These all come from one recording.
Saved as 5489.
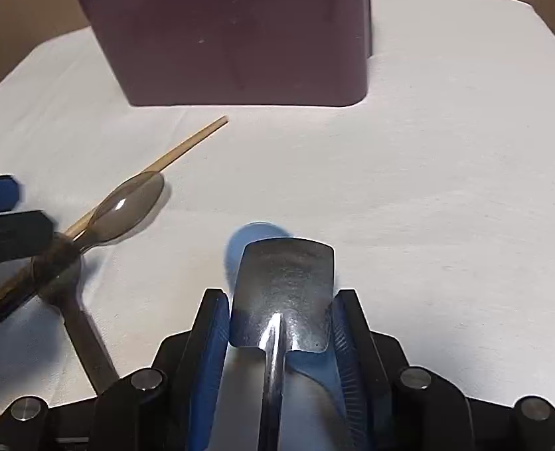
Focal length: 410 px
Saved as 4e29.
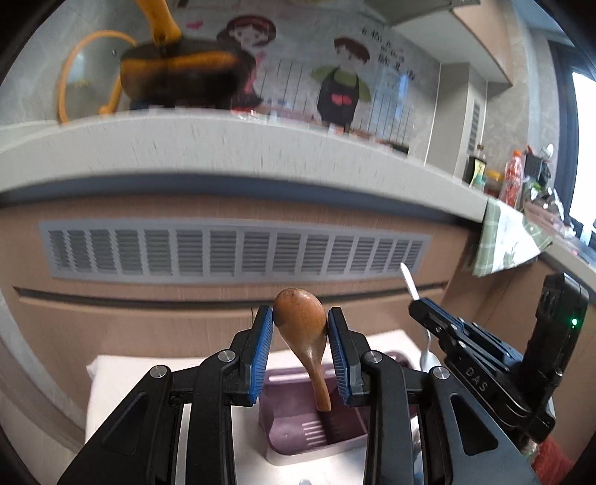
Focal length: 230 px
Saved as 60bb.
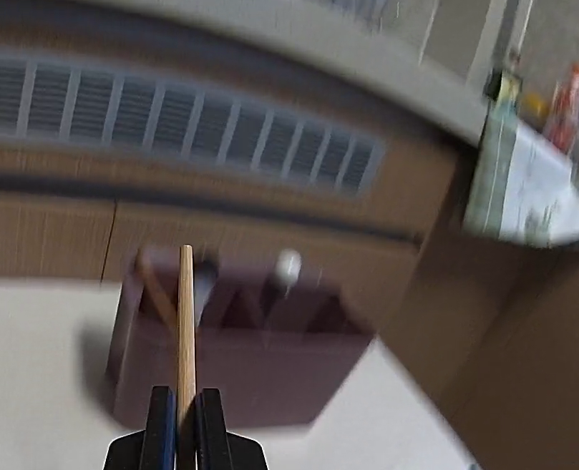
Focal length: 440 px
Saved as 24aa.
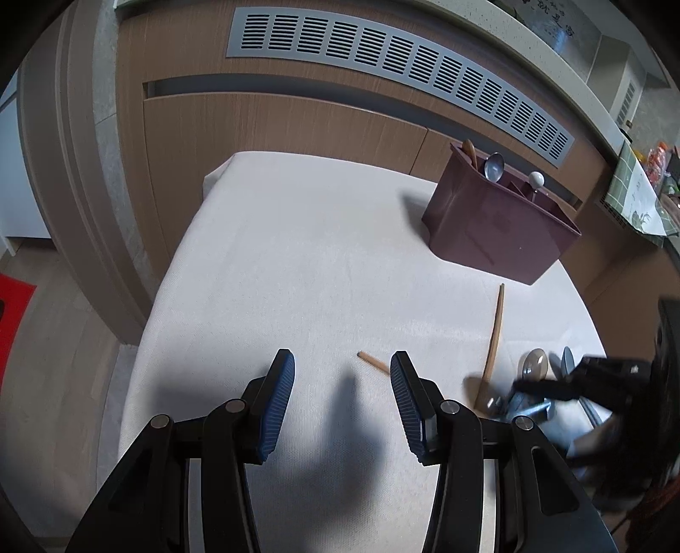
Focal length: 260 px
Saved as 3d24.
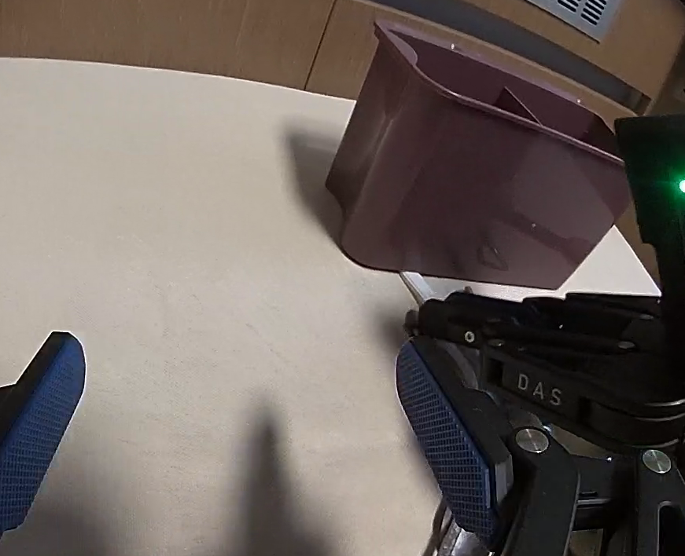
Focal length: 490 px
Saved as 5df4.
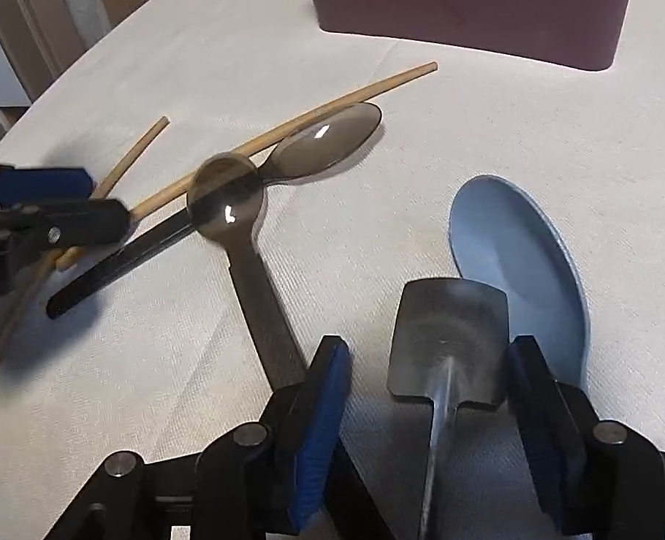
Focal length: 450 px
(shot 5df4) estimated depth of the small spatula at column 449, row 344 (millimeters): 116
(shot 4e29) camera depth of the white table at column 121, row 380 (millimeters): 220
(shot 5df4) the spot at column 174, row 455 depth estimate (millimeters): 128
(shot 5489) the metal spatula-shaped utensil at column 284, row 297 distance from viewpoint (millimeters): 130
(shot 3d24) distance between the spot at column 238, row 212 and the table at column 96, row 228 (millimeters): 77
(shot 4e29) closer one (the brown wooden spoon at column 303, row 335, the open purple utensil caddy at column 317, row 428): brown wooden spoon
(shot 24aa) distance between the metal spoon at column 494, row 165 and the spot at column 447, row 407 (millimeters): 276
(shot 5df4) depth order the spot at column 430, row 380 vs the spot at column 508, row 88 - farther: spot at column 508, row 88
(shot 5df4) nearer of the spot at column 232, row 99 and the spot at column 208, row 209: spot at column 208, row 209
